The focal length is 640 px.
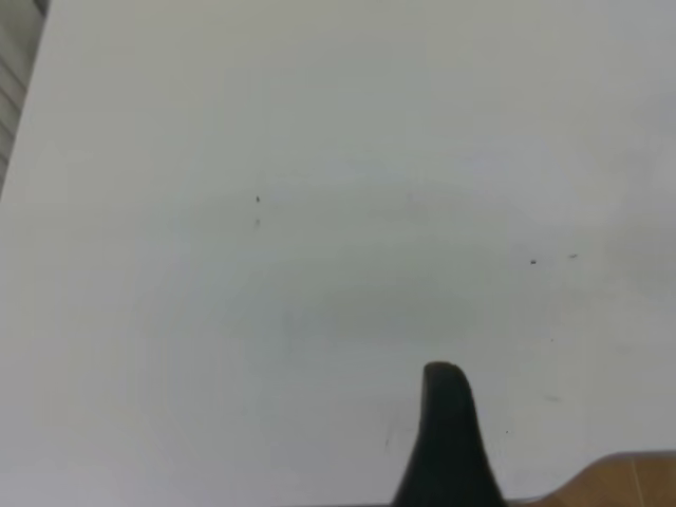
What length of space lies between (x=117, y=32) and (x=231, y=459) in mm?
399

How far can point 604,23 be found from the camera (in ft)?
1.80

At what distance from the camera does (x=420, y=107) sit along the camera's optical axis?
529 mm

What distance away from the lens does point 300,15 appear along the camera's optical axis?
58.1 centimetres

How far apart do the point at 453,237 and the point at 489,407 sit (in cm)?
12.6

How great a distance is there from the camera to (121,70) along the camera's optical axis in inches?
22.44

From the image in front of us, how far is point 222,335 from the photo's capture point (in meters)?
0.46

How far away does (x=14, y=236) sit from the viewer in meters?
0.50

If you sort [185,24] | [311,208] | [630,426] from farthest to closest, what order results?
1. [185,24]
2. [311,208]
3. [630,426]

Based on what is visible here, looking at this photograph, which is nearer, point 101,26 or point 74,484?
point 74,484

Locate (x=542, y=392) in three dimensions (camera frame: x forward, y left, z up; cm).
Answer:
(42.3, -12.8, -8.5)

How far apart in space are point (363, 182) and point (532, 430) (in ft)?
0.72

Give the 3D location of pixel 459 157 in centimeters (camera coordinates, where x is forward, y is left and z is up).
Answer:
(50.5, -8.9, 8.1)

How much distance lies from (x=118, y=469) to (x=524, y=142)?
375mm

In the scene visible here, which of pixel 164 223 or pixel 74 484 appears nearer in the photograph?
pixel 74 484

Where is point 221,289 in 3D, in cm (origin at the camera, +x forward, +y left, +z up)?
(47.3, 9.1, -2.1)

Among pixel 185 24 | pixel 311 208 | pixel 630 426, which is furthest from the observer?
pixel 185 24

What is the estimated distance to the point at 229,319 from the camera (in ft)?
1.52

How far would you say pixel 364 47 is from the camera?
56.0 cm

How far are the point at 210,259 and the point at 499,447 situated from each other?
9.53 inches

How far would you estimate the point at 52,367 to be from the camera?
1.493 feet

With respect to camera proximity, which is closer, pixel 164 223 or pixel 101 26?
pixel 164 223

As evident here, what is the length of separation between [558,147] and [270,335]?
0.859 ft
